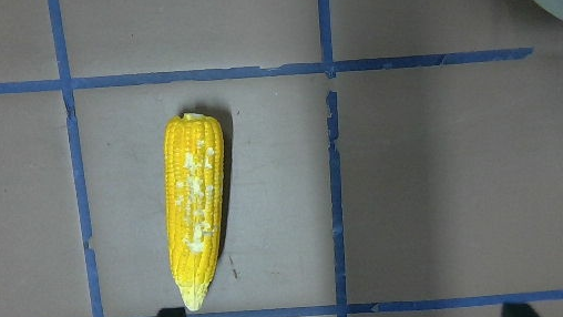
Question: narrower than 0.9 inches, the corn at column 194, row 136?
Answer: nope

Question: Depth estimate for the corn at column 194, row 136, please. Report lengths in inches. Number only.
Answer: 17.1

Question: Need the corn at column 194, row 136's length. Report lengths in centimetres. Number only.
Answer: 18.3

